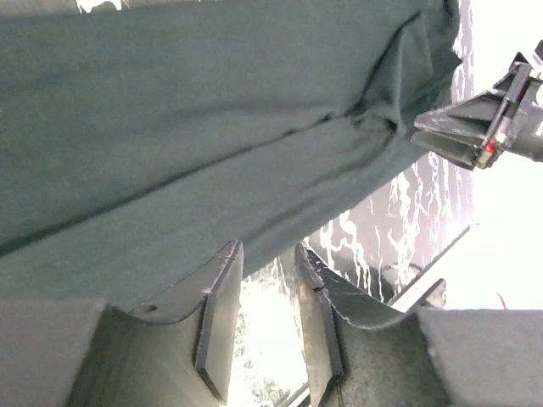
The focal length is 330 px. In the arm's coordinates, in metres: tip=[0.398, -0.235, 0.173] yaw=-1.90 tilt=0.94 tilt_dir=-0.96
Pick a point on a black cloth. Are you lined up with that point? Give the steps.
Black cloth: at (170, 131)
Where the gripper would land if lowered straight down: (147, 205)
Offset right in the image ≈ 0.021 m
Offset up in the image ≈ 0.060 m
Image right, in the arm's axes = (cos(yaw), sin(yaw)) = (cos(-1.90), sin(-1.90)) = (-0.323, -0.946)
Image up, in the arm's axes = (-sin(yaw), cos(yaw)) = (0.946, -0.323)
Move = offset right · image right + offset up · image up = 0.021 · (-0.323, -0.946) + 0.060 · (0.946, -0.323) = (0.050, -0.039) m
Goal = tip + move = (0.398, -0.235) + (0.050, -0.039) = (0.448, -0.274) m
Distance to move = √(0.050² + (-0.039)²) = 0.063 m
Lined up (within 0.02 m)? 0.063 ≥ 0.02, so no
